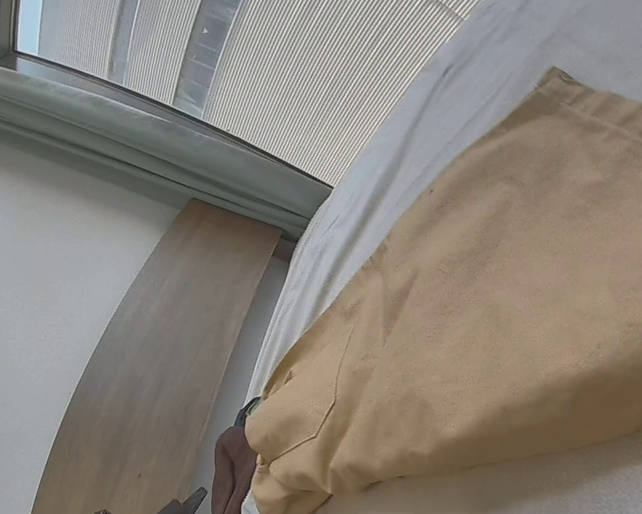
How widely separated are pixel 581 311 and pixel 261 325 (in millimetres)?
1175

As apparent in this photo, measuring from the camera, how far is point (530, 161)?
19.4cm

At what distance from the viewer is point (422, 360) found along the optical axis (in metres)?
0.16

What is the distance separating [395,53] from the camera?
101.8 cm

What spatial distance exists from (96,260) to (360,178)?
3.181 feet

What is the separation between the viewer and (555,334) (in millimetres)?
98

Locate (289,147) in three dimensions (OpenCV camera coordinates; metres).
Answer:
(-0.121, -0.402, 1.329)

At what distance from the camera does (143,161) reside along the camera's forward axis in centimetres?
131.1

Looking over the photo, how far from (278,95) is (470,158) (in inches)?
43.77

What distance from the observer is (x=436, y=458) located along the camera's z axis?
4.73 inches

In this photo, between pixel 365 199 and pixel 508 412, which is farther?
pixel 365 199

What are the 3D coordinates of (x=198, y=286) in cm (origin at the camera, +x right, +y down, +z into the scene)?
(-41.6, 8.6, 119.9)

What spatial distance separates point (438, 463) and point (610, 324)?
90 millimetres

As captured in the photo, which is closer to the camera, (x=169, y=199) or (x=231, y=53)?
(x=231, y=53)

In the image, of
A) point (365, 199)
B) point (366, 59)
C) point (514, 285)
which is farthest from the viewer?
point (366, 59)

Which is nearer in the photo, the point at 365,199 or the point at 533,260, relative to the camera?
the point at 533,260

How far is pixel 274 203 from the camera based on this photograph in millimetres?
1374

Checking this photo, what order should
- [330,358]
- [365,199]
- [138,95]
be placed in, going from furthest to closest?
[138,95]
[365,199]
[330,358]

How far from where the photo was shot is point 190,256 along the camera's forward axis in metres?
1.27

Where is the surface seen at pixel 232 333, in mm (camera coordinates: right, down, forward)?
(-291, 232, 1124)

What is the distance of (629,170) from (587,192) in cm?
2.3

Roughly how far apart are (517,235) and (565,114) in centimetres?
10.2

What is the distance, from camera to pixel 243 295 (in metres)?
1.23
